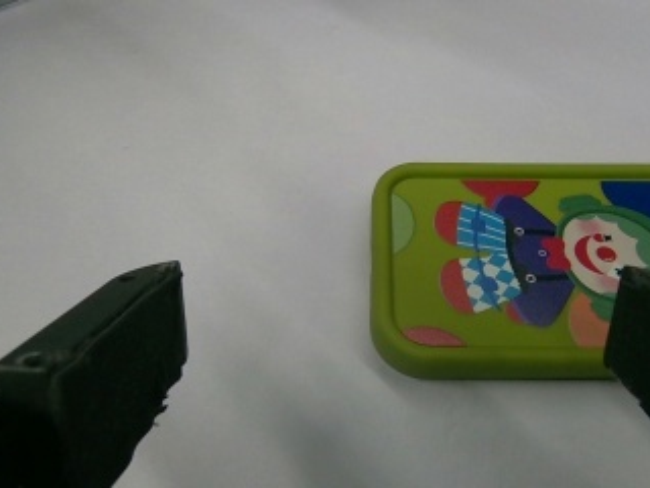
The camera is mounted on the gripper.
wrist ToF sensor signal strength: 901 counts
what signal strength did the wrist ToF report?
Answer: 901 counts
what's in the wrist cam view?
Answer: A green rounded rectangular case with a clown picture lies on a white surface, with dark gripper fingers at the left and right edges.
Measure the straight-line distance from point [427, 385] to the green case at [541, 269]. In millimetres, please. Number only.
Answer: 50
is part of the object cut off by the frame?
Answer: Yes, its right end runs out of view.
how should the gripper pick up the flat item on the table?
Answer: Center the jaws over it, then close gently on its two opposite long edges.
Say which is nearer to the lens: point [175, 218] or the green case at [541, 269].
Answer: green case at [541, 269]
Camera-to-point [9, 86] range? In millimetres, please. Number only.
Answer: 227
